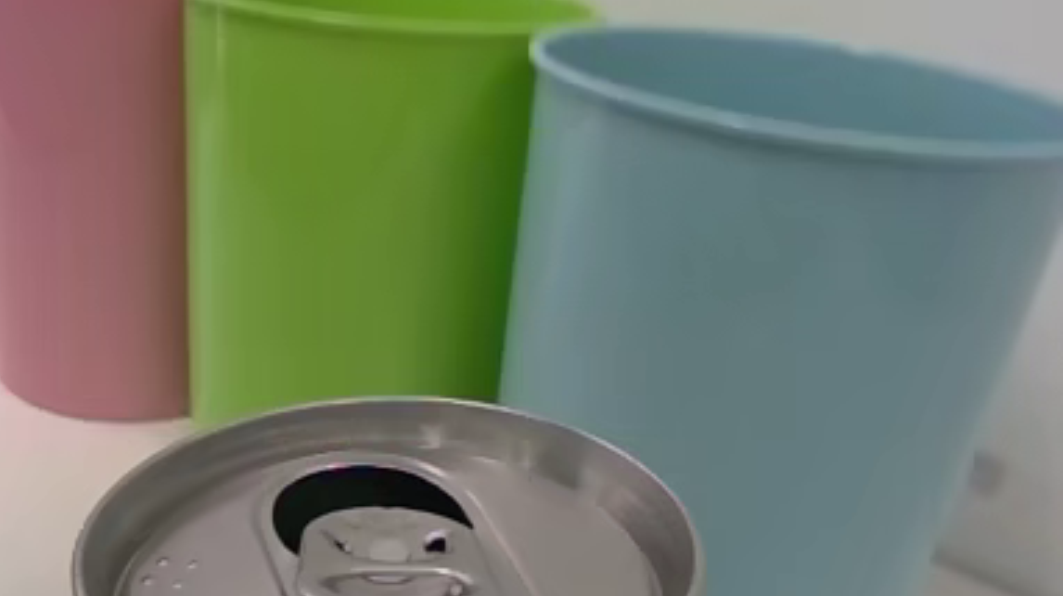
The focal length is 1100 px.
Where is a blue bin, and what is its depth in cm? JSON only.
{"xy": [813, 310], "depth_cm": 27.5}
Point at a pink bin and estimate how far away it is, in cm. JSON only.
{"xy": [73, 62], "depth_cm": 46.0}
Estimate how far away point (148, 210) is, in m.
0.492
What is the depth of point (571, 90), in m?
0.294
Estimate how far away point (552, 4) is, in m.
0.457
